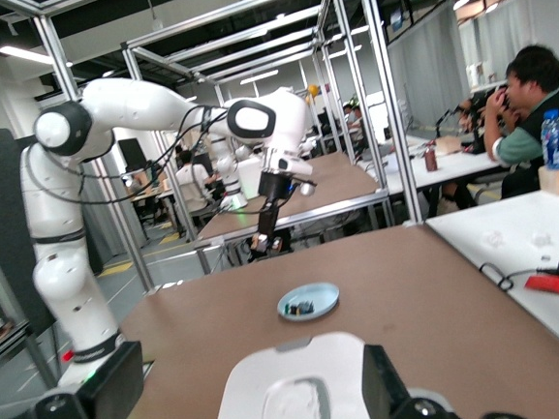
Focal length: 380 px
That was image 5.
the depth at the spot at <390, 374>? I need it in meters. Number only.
0.122

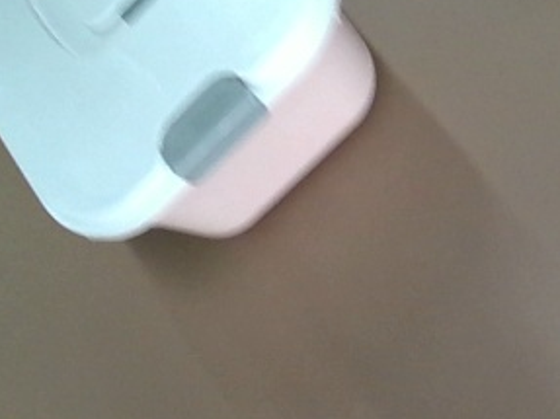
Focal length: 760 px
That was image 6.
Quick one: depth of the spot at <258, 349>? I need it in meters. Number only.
0.576

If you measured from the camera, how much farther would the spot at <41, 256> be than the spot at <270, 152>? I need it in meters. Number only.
0.181

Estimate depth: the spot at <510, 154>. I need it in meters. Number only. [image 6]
0.516

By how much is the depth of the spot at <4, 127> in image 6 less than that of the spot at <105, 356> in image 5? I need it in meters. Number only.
0.368

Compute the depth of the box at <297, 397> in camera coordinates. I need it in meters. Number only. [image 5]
0.530

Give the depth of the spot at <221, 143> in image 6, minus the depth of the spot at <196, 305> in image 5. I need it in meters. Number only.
-0.864

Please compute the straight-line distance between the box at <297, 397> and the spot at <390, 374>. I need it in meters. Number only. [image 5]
0.462

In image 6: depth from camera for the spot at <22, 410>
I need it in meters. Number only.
0.672

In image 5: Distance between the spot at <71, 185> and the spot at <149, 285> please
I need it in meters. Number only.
0.855

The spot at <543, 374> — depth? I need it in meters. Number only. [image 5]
0.627

